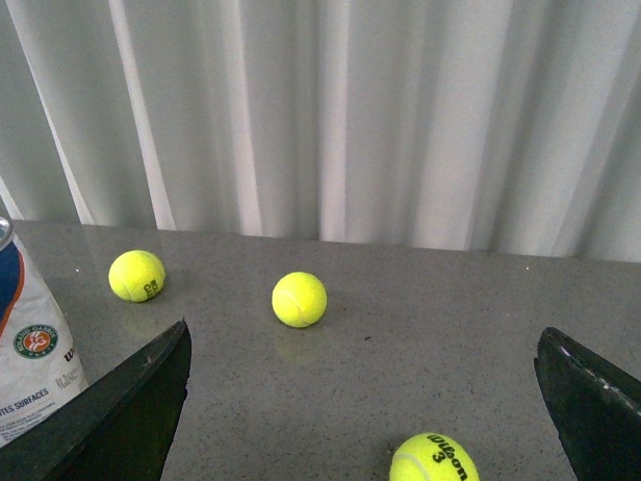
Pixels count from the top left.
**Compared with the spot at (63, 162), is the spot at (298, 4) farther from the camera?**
no

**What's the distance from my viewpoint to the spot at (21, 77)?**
about 64.6 centimeters

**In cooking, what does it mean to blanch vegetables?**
It means briefly boiling them and then cooling them quickly in ice water.

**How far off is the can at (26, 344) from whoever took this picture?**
about 28.9 centimeters

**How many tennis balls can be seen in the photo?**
There are three tennis balls.

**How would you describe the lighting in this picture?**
Soft and fairly even

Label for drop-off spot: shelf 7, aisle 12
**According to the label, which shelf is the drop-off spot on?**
The drop-off spot is on shelf 7.

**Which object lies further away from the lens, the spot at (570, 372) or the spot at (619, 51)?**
the spot at (619, 51)

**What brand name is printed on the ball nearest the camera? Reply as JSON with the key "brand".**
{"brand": "Wilson"}

